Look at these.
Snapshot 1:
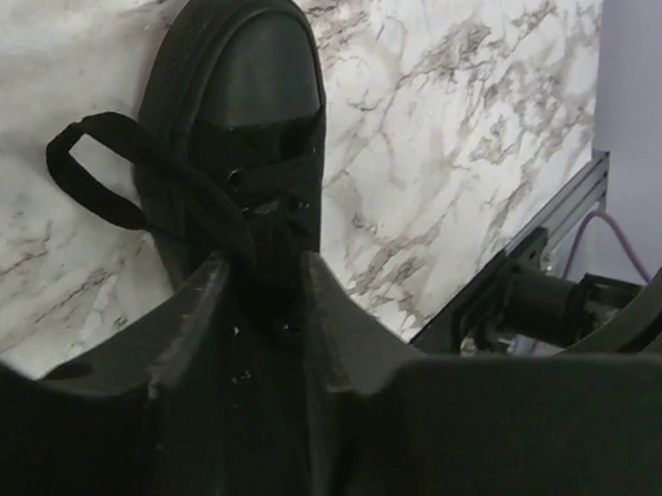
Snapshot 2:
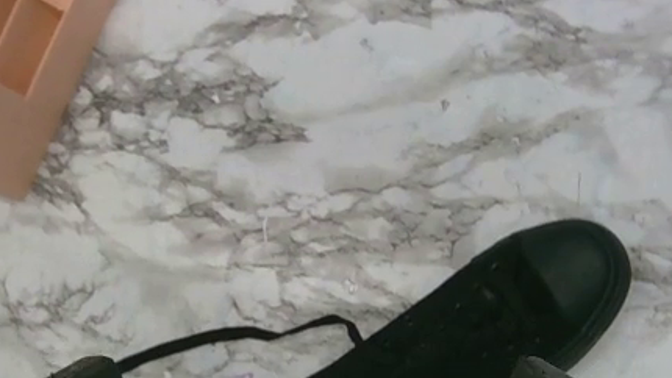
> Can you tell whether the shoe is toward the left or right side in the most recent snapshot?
right
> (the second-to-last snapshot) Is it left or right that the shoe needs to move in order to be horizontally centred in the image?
right
